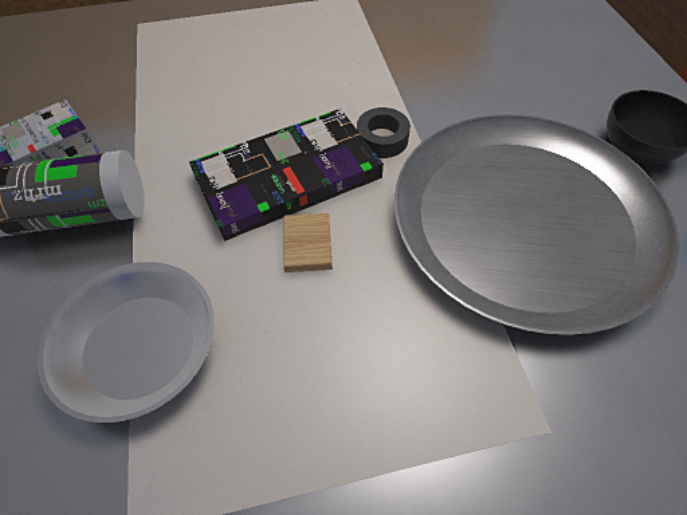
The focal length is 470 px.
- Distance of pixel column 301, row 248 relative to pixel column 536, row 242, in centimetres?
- 21 cm
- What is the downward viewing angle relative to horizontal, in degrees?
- 57 degrees
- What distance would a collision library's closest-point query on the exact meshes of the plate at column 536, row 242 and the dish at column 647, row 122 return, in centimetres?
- 1 cm
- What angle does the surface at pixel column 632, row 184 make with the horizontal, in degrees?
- 33 degrees
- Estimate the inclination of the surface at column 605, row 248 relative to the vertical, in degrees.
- 90 degrees
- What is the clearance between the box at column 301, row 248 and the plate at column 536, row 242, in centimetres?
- 6 cm
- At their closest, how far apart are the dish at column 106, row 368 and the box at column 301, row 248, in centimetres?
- 7 cm
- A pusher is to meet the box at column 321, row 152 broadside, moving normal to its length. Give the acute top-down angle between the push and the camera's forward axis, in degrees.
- 27 degrees
